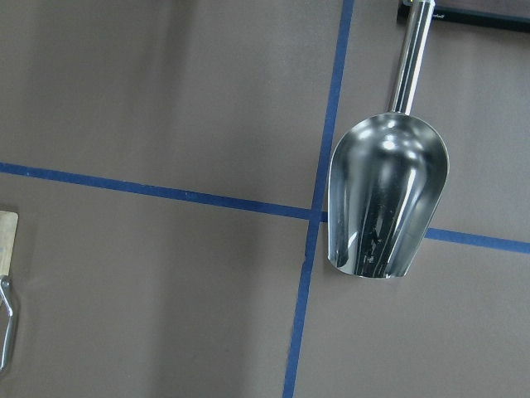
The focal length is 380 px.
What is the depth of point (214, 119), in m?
0.373
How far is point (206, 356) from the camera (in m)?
0.363
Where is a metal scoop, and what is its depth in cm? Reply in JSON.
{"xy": [389, 170], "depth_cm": 32.6}
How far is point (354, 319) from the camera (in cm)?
35.6
